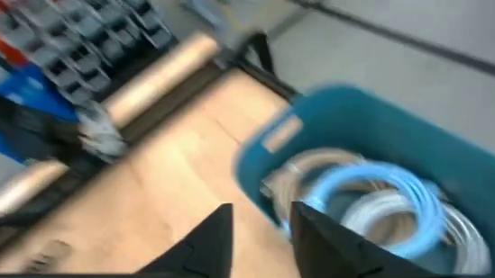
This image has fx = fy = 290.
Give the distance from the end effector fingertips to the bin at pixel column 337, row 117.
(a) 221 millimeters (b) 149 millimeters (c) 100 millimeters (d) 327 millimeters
d
